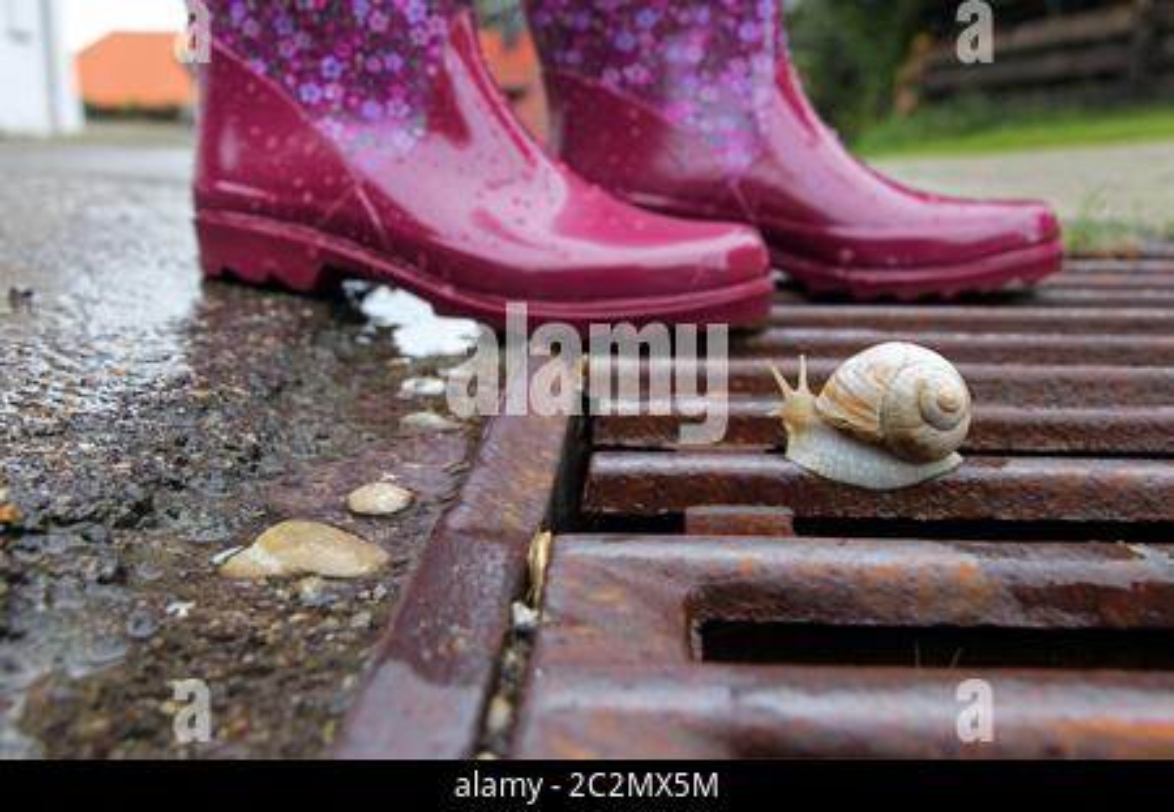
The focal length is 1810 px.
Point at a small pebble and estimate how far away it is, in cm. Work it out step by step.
Location: (306, 554)
Edge pixels: (225, 562), (384, 552)
Apparent size = sqrt((384 - 225)**2 + (562 - 552)**2) = 159 px
Physical size ~ 4.1 cm
Depth = focal length * physical size / apparent size = 1810 * 4.1 / 159 = 46.7 cm
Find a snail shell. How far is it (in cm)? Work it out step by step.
Location: (880, 419)
Edge pixels: (789, 432), (971, 406)
Apparent size = sqrt((971 - 789)**2 + (432 - 406)**2) = 184 px
Physical size ~ 5.4 cm
Depth = focal length * physical size / apparent size = 1810 * 5.4 / 184 = 53.1 cm
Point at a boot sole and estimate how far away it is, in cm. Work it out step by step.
Location: (353, 259)
Edge pixels: (202, 244), (760, 322)
Apparent size = sqrt((760 - 202)**2 + (322 - 244)**2) = 563 px
Physical size ~ 22.0 cm
Depth = focal length * physical size / apparent size = 1810 * 22.0 / 563 = 70.7 cm
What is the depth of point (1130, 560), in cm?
47.1
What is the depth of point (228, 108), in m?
0.726
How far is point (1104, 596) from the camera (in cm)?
46.4
